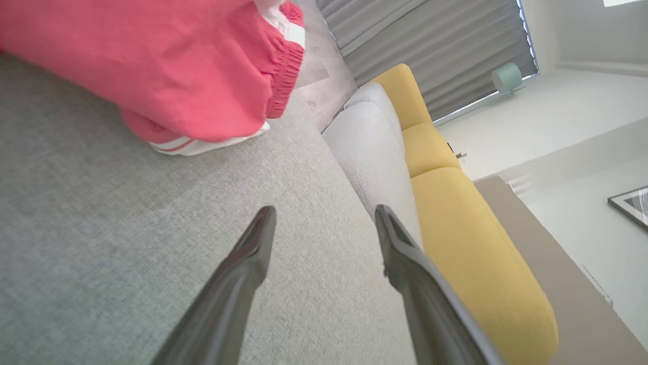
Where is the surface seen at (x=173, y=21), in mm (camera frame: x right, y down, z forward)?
(-57, -65, 91)

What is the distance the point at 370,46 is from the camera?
317.4cm

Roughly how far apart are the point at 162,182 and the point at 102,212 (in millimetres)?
33

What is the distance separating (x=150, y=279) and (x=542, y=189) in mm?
2303

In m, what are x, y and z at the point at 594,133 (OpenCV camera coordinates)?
(1.805, -0.399, 1.557)

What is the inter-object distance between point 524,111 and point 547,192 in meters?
1.056

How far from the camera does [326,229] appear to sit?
0.270 metres

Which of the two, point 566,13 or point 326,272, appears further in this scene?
point 566,13

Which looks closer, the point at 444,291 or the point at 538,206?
the point at 444,291

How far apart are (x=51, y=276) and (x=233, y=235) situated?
8.8cm

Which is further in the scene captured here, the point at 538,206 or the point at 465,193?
the point at 538,206

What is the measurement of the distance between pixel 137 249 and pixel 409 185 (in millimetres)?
1294

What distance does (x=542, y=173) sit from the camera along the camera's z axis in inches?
66.66

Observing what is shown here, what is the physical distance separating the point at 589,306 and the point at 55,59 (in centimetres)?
138.3

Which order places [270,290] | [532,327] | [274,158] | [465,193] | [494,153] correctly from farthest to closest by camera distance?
[494,153] > [465,193] > [532,327] > [274,158] > [270,290]

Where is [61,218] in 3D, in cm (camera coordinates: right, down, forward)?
(-11.0, 1.0, 9.9)

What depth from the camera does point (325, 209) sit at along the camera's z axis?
0.286 metres

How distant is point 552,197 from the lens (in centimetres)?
165.0

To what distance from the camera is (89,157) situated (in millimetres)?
114

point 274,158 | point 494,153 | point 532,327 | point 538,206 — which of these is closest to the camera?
point 274,158

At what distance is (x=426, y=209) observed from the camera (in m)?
1.329

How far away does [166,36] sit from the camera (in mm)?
91

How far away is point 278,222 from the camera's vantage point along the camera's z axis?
20.8cm
